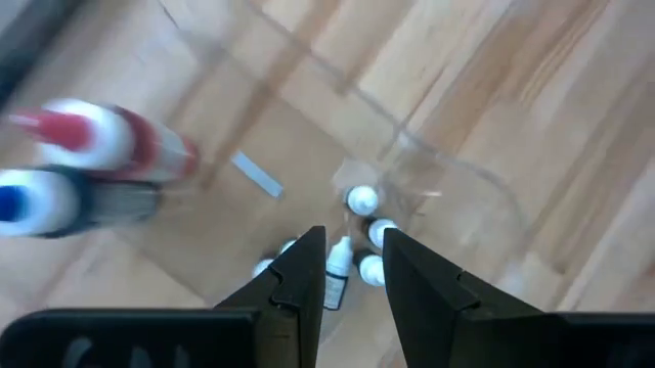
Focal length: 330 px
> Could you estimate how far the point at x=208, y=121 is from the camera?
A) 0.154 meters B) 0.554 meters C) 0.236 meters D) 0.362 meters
C
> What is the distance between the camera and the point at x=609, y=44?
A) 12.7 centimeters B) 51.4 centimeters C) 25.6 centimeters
C
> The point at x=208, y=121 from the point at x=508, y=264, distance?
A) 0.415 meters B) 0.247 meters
B
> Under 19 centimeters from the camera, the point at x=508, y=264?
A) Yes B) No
B
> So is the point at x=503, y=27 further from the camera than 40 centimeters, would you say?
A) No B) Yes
A
